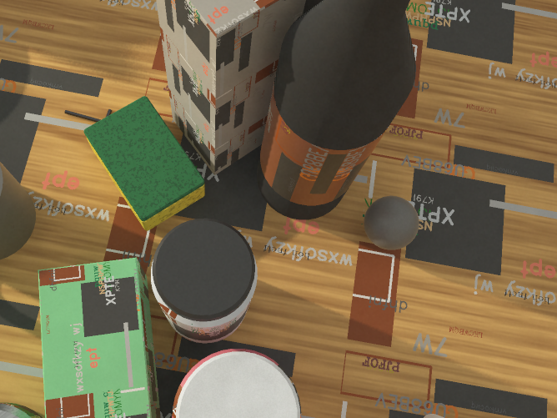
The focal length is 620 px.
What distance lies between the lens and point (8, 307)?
1.532ft

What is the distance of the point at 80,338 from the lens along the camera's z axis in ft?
1.304

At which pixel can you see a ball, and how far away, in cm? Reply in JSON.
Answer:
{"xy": [391, 223], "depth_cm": 47.4}

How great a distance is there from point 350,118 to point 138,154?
0.675ft

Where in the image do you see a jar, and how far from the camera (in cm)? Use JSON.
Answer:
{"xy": [204, 279], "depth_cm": 35.4}

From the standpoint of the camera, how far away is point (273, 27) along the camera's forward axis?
1.153ft

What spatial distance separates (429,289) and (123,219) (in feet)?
0.826

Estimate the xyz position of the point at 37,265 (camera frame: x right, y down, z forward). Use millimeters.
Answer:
(-187, 44, 478)

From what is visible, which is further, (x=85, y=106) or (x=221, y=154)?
(x=85, y=106)

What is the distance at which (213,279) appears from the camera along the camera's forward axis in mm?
354

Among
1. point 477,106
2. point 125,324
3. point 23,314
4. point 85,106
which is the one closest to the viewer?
point 125,324

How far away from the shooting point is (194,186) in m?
0.473

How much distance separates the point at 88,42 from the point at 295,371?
329 millimetres

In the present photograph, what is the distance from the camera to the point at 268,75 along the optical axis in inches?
15.99

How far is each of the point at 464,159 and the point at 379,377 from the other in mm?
200

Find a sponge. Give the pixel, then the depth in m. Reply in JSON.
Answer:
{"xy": [146, 163], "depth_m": 0.475}

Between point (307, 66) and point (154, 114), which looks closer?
point (307, 66)

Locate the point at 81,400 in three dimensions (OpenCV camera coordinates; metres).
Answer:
(-0.123, 0.120, 0.387)

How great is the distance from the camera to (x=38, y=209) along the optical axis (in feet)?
1.611

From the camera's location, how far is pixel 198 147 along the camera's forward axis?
504 mm
